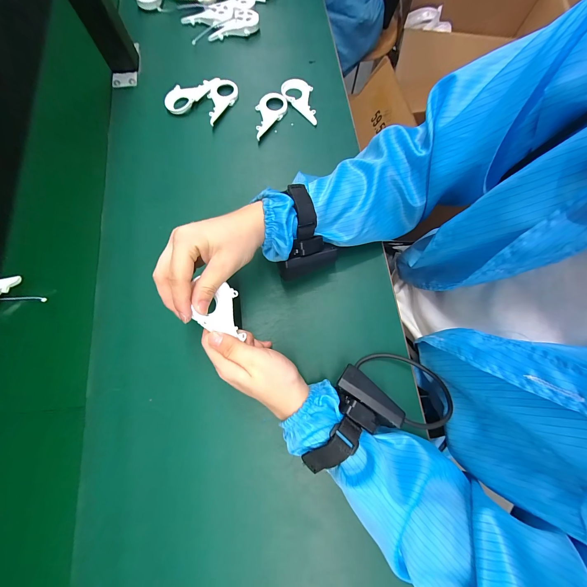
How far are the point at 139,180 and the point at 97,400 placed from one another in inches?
12.24

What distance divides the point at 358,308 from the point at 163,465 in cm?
29.0

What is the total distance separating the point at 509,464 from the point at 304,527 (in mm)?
208

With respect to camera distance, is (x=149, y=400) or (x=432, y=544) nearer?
(x=432, y=544)

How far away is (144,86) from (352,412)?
593mm

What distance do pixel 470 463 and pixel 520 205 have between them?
23.7cm

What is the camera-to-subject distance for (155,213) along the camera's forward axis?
1.252ft

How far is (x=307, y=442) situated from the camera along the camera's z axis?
242mm

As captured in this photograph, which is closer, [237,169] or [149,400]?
[149,400]

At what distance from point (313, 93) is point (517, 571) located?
592 millimetres

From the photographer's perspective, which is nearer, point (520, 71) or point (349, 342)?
point (520, 71)

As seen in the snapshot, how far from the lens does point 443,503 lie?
23.1 centimetres

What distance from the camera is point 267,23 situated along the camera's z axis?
47.2 centimetres

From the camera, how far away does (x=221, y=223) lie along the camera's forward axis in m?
0.25

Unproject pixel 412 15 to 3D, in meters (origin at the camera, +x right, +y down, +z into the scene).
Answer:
(0.527, -1.227, 1.172)

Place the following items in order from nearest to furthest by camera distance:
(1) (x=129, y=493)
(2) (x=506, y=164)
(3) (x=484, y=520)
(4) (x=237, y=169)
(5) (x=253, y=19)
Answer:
(3) (x=484, y=520), (2) (x=506, y=164), (1) (x=129, y=493), (4) (x=237, y=169), (5) (x=253, y=19)

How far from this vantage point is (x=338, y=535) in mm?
281

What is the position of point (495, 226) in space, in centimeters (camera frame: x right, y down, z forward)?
(16.6, -5.5, 21.7)

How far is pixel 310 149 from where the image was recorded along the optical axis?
1.405ft

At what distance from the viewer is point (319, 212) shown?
0.972 ft

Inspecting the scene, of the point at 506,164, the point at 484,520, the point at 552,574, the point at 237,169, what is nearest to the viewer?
the point at 552,574

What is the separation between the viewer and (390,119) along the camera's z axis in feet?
2.16

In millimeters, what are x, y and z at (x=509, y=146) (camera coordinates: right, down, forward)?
(183, -125, 225)
